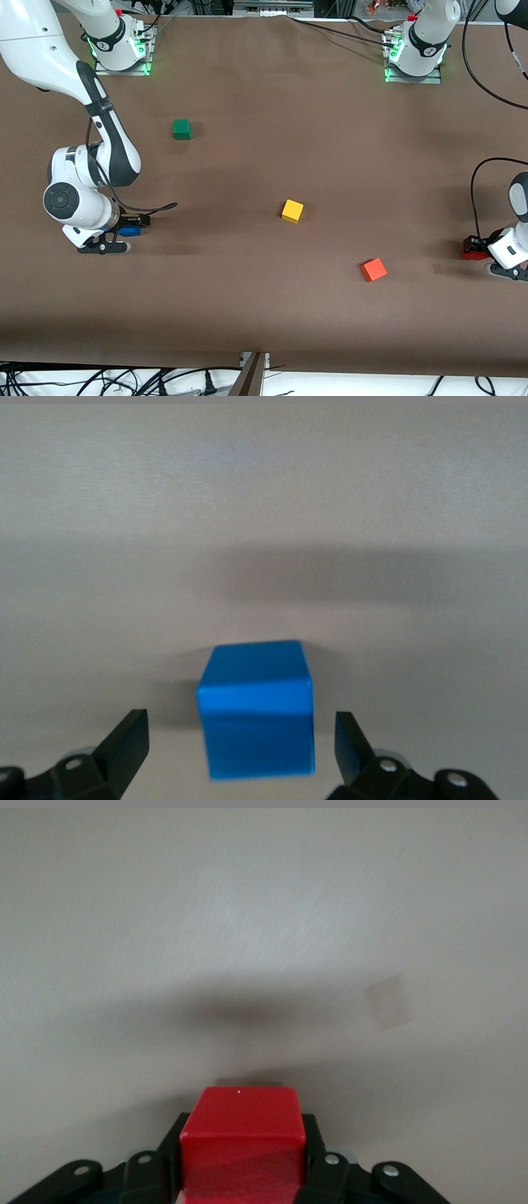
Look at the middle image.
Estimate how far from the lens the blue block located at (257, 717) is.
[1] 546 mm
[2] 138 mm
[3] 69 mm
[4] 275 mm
2
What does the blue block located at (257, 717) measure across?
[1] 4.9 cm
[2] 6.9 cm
1
